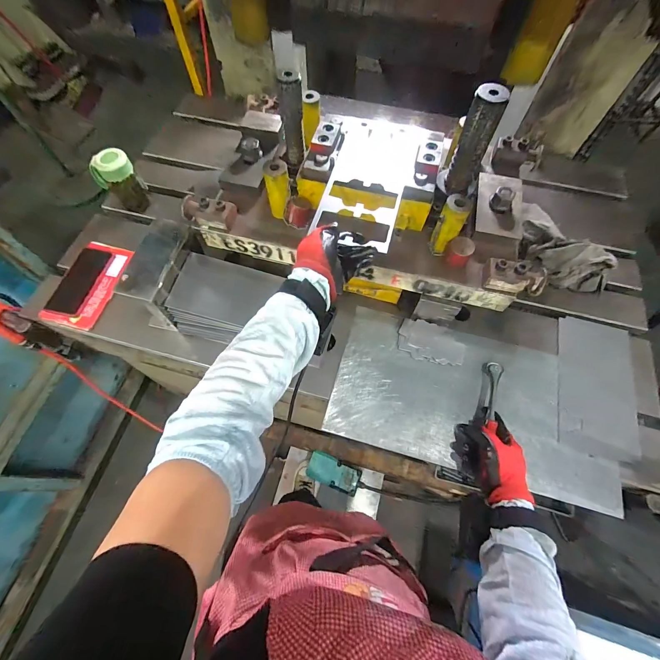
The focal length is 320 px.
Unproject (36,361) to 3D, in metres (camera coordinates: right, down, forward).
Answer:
(-0.964, 0.103, 1.069)

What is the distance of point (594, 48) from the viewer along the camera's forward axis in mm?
694

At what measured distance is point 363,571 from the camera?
1.356 ft

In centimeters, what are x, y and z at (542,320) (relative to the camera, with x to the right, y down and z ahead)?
(43.6, -2.0, 66.7)

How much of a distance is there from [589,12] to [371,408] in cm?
90.1

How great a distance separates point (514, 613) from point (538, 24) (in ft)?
1.91

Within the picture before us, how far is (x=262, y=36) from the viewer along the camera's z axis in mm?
365

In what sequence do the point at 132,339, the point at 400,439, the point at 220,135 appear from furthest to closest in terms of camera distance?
the point at 220,135 → the point at 132,339 → the point at 400,439

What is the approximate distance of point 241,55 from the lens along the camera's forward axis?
2.933 ft

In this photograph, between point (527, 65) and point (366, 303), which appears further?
point (366, 303)

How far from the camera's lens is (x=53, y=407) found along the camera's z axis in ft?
3.75

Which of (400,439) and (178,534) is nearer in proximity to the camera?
(178,534)

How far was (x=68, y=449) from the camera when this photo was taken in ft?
4.18

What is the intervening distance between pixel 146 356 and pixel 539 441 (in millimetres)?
799

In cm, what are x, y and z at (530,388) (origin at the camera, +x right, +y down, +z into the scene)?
(37.4, 11.0, 60.7)

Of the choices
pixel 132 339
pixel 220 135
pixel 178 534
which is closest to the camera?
pixel 178 534

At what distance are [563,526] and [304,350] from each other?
5.668 ft

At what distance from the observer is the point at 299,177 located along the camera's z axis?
1.885ft

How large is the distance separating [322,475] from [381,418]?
750 millimetres

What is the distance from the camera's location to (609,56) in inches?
27.34

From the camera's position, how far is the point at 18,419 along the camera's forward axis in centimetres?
100.5

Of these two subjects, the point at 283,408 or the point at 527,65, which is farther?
the point at 283,408

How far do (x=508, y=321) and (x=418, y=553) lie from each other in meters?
1.16
